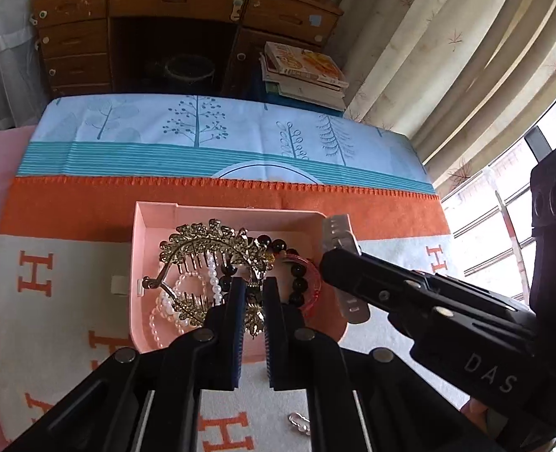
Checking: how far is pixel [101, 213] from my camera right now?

I'd estimate 21.6 cm.

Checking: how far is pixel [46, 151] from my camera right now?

I'd estimate 21.1 cm.

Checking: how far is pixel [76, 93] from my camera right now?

I'd estimate 77.2 cm.

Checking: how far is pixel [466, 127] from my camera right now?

I'd estimate 37.8 cm.

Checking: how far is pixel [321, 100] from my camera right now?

I'd estimate 72.2 cm.

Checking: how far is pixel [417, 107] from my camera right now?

I'd estimate 56.7 cm.

